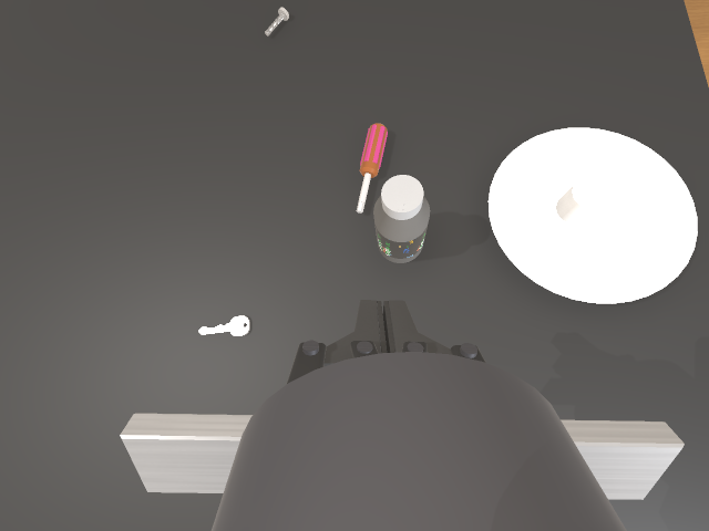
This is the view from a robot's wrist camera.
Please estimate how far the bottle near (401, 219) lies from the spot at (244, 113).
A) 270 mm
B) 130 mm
A
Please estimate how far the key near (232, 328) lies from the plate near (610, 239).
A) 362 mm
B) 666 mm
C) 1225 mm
A
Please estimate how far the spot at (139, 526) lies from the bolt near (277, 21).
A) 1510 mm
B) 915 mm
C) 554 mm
C
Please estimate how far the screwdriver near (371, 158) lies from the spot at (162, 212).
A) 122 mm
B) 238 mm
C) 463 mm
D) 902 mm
B
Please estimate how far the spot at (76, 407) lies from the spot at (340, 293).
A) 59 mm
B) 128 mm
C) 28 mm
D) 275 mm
D
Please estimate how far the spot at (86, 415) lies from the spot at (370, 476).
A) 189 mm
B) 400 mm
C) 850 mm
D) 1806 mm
B
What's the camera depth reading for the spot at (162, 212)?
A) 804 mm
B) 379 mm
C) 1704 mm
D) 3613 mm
B
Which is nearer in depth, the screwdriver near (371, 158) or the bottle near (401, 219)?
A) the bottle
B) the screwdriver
A
